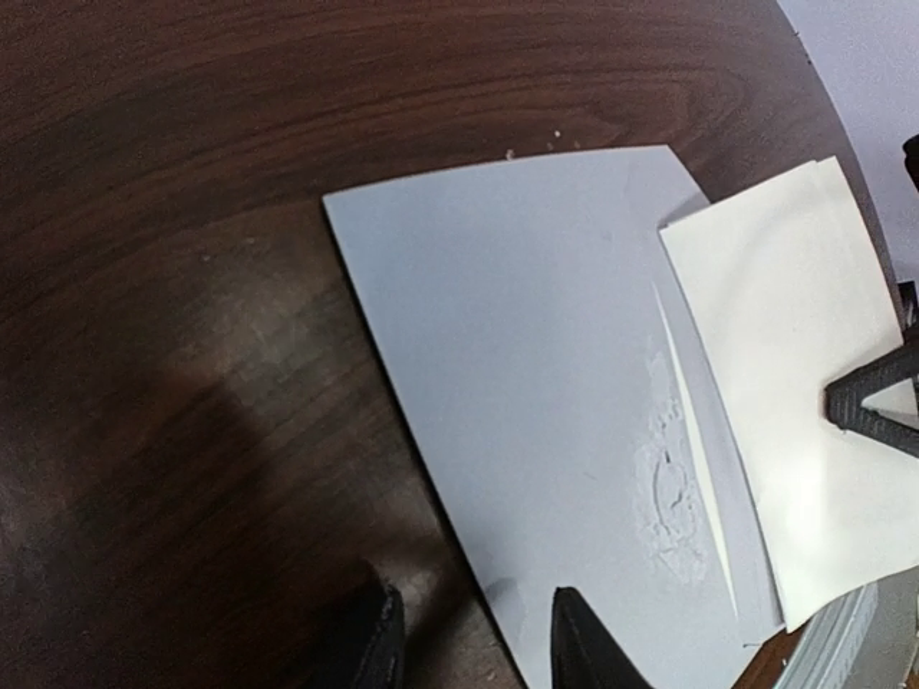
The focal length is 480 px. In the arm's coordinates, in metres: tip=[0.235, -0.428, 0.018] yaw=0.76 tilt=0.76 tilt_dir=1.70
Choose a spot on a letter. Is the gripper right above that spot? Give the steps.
Letter: at (781, 402)
Spot straight below the gripper: (453, 595)
Error right in the picture ~ 0.132 m
Error up in the picture ~ 0.047 m
Picture right, in the arm's axes = (cos(yaw), sin(yaw)) = (cos(0.76), sin(0.76)) = (0.725, 0.689)
Picture up, in the arm's axes = (-sin(yaw), cos(yaw)) = (-0.689, 0.725)
Move = error right * picture right + error up * picture up = 0.132 * (0.725, 0.689) + 0.047 * (-0.689, 0.725) = (0.063, 0.125) m
Target = tip + move = (0.235, -0.428) + (0.063, 0.125) = (0.298, -0.303) m
Distance to move = sqrt(0.063**2 + 0.125**2) = 0.140 m
Lined up (within 0.02 m)? 0.140 >= 0.02, so no
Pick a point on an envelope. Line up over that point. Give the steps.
Envelope: at (546, 416)
Spot straight below the gripper: (453, 595)
Error right in the picture ~ 0.024 m
Error up in the picture ~ 0.042 m
Picture right, in the arm's axes = (cos(yaw), sin(yaw)) = (cos(0.76), sin(0.76)) = (0.725, 0.689)
Picture up, in the arm's axes = (-sin(yaw), cos(yaw)) = (-0.689, 0.725)
Move = error right * picture right + error up * picture up = 0.024 * (0.725, 0.689) + 0.042 * (-0.689, 0.725) = (-0.012, 0.047) m
Target = tip + move = (0.235, -0.428) + (-0.012, 0.047) = (0.223, -0.381) m
Distance to move = sqrt((-0.012)**2 + 0.047**2) = 0.049 m
Lined up before the move (within 0.02 m)? 0.049 >= 0.02, so no
